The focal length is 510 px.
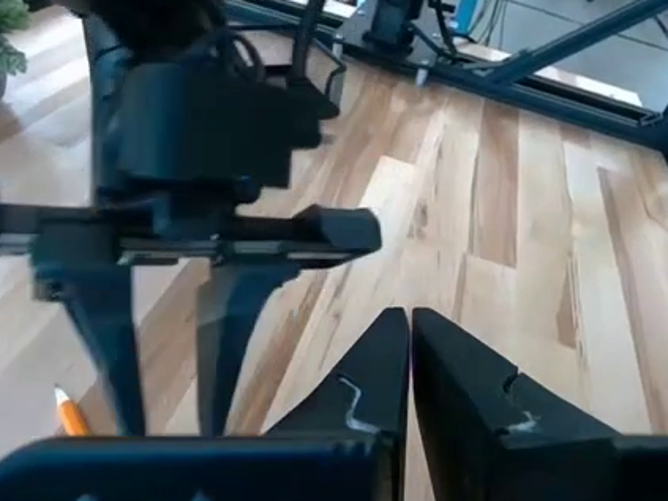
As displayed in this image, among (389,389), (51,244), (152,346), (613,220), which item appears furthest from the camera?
(613,220)

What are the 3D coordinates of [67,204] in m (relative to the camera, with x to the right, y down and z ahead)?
(-0.183, -0.032, 0.365)

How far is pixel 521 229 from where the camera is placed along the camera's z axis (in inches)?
17.06

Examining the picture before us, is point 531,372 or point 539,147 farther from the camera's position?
point 539,147

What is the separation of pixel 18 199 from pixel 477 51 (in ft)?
1.936

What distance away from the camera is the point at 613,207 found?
486mm

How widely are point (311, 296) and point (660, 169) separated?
0.471 metres

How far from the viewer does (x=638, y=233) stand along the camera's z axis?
0.460 metres

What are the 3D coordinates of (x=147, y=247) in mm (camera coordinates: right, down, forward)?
(-62, -1, 175)

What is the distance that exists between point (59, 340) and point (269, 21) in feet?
1.630

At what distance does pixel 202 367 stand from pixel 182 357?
106 mm

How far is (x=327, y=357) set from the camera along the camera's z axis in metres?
0.306

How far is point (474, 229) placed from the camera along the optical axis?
422 millimetres

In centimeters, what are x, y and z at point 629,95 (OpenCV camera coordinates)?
(41.6, -21.8, 68.6)

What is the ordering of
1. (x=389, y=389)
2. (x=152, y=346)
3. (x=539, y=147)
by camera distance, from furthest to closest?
(x=539, y=147)
(x=152, y=346)
(x=389, y=389)

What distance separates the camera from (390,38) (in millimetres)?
618

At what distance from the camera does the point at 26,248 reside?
0.162m

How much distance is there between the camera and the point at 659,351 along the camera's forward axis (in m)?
0.353

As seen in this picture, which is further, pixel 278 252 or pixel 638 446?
pixel 278 252

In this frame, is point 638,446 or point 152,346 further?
point 152,346

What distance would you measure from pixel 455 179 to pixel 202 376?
343 millimetres

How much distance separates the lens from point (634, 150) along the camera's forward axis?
0.587m

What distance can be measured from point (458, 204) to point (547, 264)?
0.298 ft
